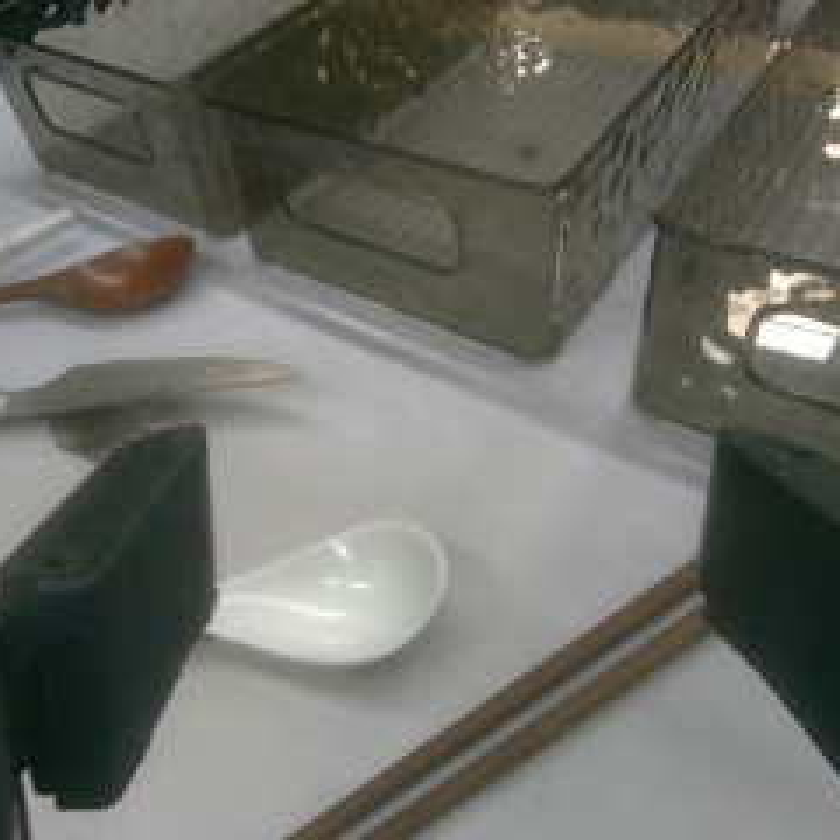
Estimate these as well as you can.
Prompt: What is the real-world size of the white spoon @ (334, 603) at its longest?
Response: 7 cm

Prompt: Tell me how wide the white spoon @ (334, 603) is.
Response: 4 cm

Prompt: Between the knife @ (92, 386) and the brown wooden spoon @ (124, 281), what's the distance?
Response: 6 cm

Prompt: Find the depth of the brown wooden spoon @ (124, 281).
Response: 32 cm

